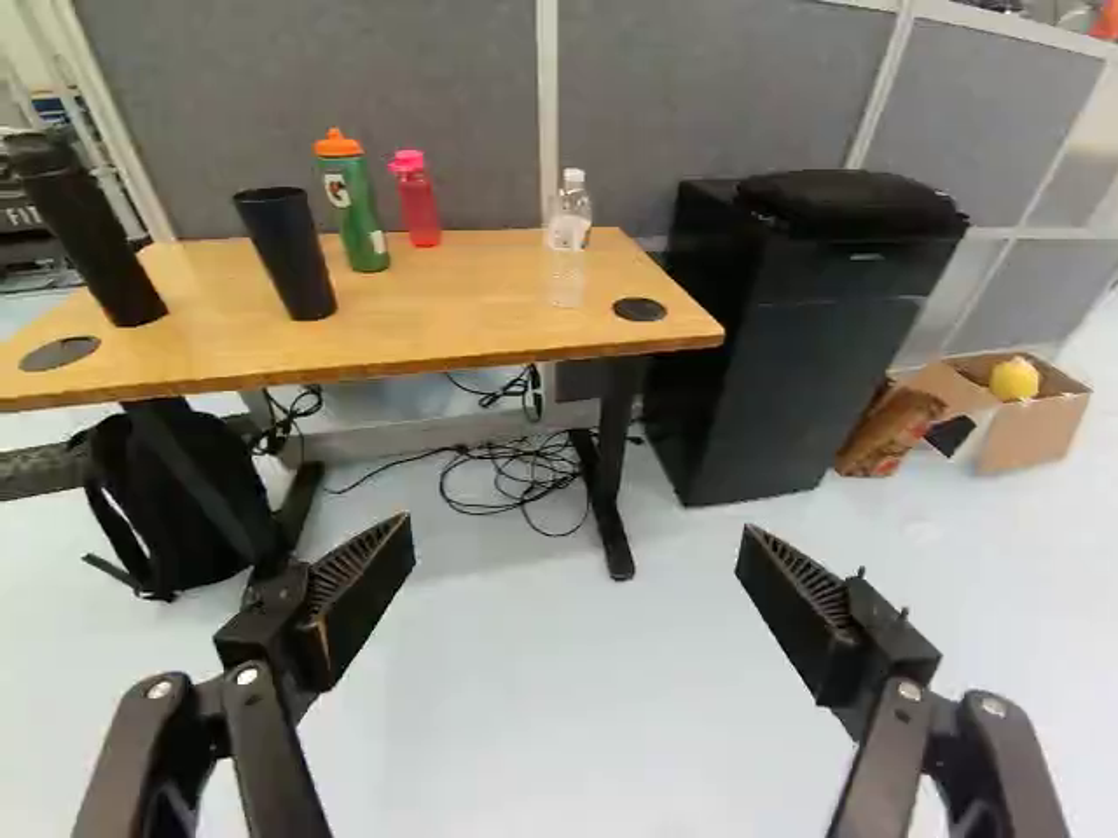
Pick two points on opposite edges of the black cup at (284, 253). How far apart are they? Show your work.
Real size ≈ 7.9 cm
Edges: (264, 263), (316, 238)
Size in the image = √((316 - 264)² + (263 - 238)²) = 58 px
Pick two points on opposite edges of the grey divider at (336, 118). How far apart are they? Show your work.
Real size ≈ 82.1 cm
Edges: (126, 118), (535, 118)
Size in the image = 535 - 126 = 409 px
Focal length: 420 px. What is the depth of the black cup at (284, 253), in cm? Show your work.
Depth = focal length · real size / size in the image = 420 · 7.9 / 58 = 57.2 cm
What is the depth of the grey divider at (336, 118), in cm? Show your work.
Depth = focal length · real size / size in the image = 420 · 82.1 / 409 = 84.3 cm
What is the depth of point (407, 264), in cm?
84.2
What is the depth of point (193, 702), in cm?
9.9
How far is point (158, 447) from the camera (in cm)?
74.6
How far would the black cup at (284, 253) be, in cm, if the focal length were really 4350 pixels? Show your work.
Depth = focal length · real size / size in the image = 4350 · 7.9 / 58 = 592.5 cm
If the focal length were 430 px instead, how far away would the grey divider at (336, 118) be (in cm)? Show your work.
Depth = focal length · real size / size in the image = 430 · 82.1 / 409 = 86.3 cm
